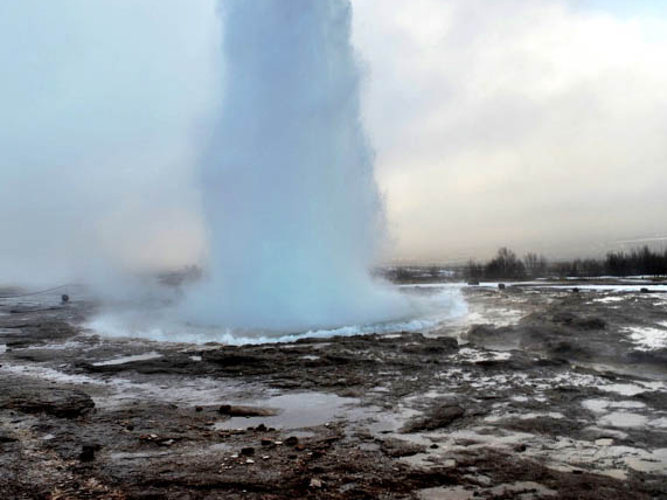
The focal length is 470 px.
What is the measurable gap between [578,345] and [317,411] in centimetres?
732

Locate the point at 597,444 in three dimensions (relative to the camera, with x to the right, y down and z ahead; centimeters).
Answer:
(272, 201, 493)

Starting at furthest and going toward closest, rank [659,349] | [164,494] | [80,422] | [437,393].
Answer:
[659,349], [437,393], [80,422], [164,494]

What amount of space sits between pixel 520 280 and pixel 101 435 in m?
56.1

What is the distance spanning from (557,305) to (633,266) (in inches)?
2115

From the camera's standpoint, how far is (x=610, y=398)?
666cm

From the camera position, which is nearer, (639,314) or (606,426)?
(606,426)

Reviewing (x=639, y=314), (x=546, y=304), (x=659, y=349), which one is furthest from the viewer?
(x=546, y=304)

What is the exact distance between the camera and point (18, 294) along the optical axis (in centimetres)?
4361

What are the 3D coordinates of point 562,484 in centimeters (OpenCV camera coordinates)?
(190, 195, 398)

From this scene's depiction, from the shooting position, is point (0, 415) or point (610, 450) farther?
point (0, 415)

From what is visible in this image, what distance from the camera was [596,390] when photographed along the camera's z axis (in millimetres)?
7064

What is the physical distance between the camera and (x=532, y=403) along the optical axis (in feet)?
21.2

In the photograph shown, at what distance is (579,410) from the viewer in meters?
6.11

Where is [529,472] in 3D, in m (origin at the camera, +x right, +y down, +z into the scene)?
(1.74, 1.98, 4.22)

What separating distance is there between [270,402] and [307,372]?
1.89 meters

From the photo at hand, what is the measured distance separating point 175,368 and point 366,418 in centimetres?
496

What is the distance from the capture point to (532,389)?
7.20 m

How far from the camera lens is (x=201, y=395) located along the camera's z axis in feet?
24.3

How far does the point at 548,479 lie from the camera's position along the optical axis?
407cm

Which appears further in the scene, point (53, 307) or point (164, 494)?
point (53, 307)

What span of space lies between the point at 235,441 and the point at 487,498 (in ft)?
8.77

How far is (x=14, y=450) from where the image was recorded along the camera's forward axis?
4.79m
